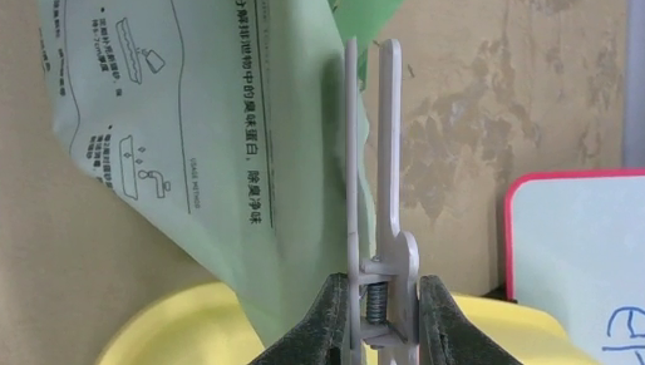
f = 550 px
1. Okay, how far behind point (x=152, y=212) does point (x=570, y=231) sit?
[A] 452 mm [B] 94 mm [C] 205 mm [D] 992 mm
[C]
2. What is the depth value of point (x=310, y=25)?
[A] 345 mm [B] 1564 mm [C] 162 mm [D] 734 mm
[C]
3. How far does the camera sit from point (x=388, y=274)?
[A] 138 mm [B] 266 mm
[A]
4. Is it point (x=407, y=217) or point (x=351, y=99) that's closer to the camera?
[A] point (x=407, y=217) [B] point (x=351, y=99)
[B]
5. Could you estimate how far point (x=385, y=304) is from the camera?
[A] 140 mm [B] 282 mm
[A]
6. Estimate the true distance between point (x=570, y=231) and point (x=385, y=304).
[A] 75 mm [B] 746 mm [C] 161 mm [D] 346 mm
[D]
